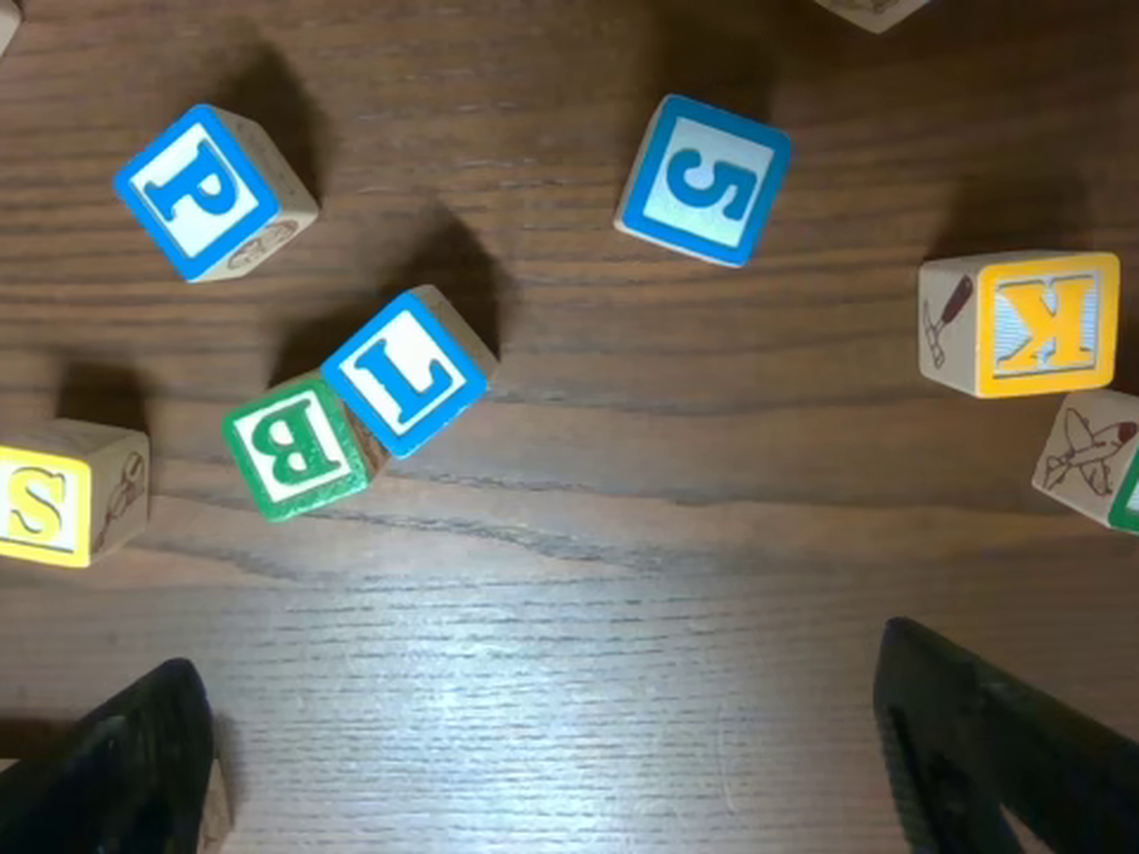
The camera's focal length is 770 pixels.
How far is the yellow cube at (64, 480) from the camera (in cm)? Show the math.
True size ≈ 4.0 cm
Opposite edges: (64, 421), (64, 565)
Size in the image = 565 - 421 = 144 px
Distance = focal length · true size / size in the image = 770 · 4.0 / 144 = 21.4 cm
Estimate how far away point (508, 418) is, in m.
0.214
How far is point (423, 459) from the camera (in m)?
0.219
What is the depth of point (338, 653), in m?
0.235
